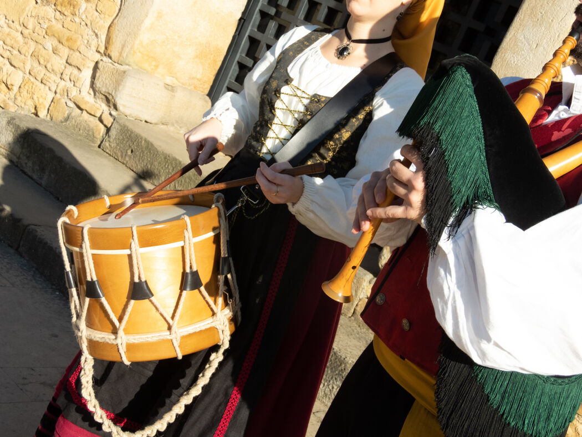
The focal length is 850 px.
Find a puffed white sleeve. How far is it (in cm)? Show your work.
Position in the image: (368, 159)
Edge pixels: (317, 234), (415, 73)
Apparent span = √((415 − 317)² + (234 − 73)²) = 188 px
True span ≈ 33.4 cm
Depth = focal length × true span ÷ apparent span = 850 × 33.4 ÷ 188 = 151.0 cm
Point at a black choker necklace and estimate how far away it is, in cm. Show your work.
Position in the image: (349, 49)
Edge pixels: (335, 50), (391, 35)
Apparent span = √((391 − 335)² + (50 − 35)²) = 58 px
True span ≈ 11.4 cm
Depth = focal length × true span ÷ apparent span = 850 × 11.4 ÷ 58 = 167.1 cm
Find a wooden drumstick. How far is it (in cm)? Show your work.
Position in the image: (233, 183)
Edge pixels: (136, 201), (324, 166)
Apparent span = √((324 − 136)² + (201 − 166)²) = 191 px
True span ≈ 33.5 cm
Depth = focal length × true span ÷ apparent span = 850 × 33.5 ÷ 191 = 149.1 cm
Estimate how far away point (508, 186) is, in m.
1.191
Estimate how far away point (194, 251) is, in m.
1.452
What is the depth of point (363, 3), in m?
1.615
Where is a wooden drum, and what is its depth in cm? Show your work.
Position in the image: (148, 277)
Edge pixels: (61, 239), (232, 314)
Apparent span = √((232 − 61)² + (314 − 239)²) = 187 px
True span ≈ 32.0 cm
Depth = focal length × true span ÷ apparent span = 850 × 32.0 ÷ 187 = 145.5 cm
